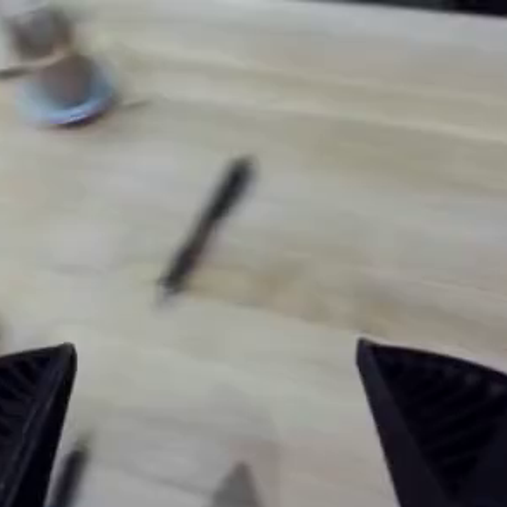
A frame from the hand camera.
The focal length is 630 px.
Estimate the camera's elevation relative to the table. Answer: About 41.7 centimeters.
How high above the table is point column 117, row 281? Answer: About 0.0 centimeters.
